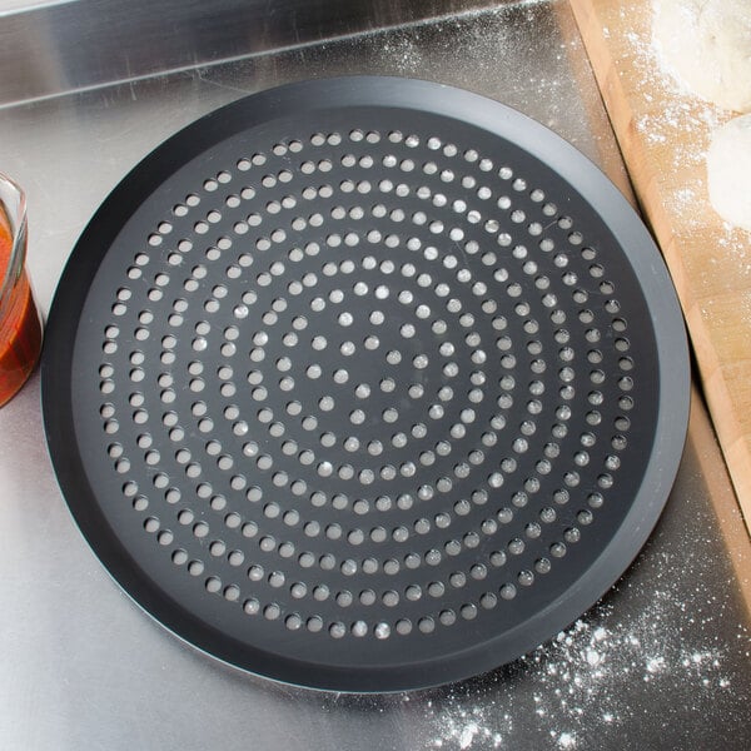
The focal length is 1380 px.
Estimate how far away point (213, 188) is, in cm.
85.5
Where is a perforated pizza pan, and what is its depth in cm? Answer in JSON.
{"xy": [363, 383], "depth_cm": 80.9}
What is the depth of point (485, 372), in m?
0.81
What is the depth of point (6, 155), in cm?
90.9
